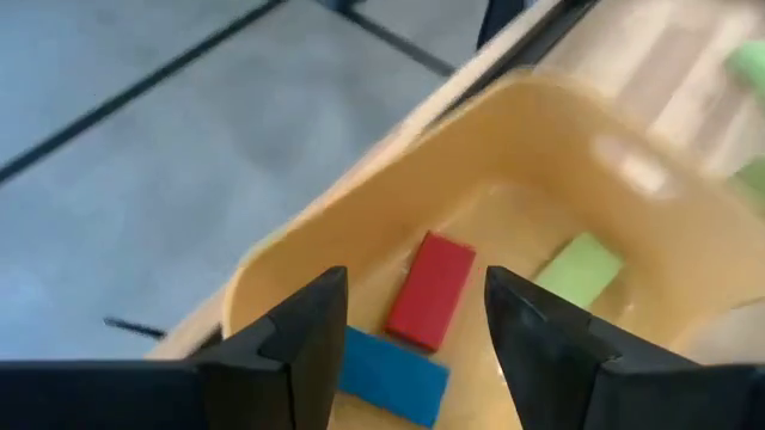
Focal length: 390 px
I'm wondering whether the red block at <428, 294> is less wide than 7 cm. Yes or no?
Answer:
yes
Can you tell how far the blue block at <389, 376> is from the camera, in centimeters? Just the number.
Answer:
18.7
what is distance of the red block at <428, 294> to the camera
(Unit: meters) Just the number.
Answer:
0.201
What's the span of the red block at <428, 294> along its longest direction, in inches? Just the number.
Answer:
2.3
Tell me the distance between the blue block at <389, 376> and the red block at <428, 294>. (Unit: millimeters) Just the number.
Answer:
45
